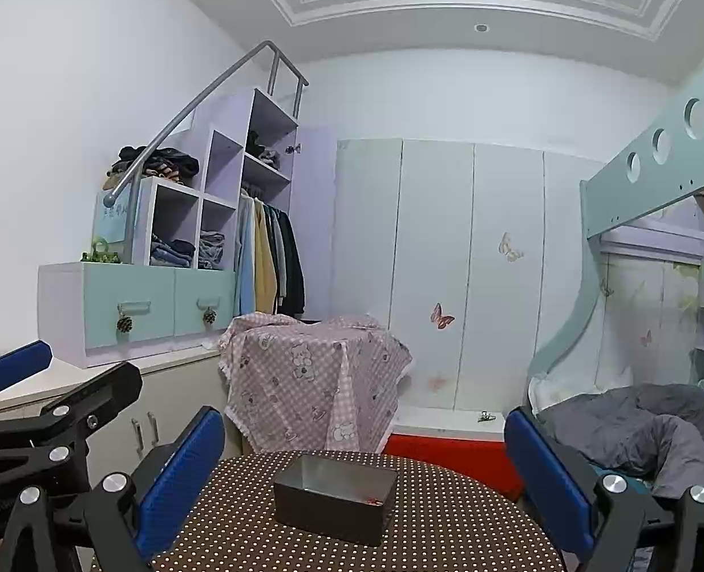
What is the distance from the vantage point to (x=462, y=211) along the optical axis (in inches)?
69.23

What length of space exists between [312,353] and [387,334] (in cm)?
53.7

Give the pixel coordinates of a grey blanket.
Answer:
(696, 450)

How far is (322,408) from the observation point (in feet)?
3.764

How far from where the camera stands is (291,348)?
3.972 feet

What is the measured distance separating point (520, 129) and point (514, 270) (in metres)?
0.805

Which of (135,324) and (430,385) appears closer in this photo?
(135,324)

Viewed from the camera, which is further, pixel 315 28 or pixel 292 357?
pixel 315 28

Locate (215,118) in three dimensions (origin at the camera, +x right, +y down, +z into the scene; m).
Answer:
(-0.669, -0.826, 1.507)

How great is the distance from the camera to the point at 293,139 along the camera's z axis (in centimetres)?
191.8

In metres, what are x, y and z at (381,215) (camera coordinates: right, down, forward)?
(0.159, -0.381, 1.874)

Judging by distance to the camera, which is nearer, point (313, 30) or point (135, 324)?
point (135, 324)

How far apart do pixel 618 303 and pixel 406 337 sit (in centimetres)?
119.6

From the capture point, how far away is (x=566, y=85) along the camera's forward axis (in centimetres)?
159.4

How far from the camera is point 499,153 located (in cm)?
170.7

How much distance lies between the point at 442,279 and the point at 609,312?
3.117ft

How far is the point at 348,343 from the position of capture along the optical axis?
118.5cm

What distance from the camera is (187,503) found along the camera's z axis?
0.259ft
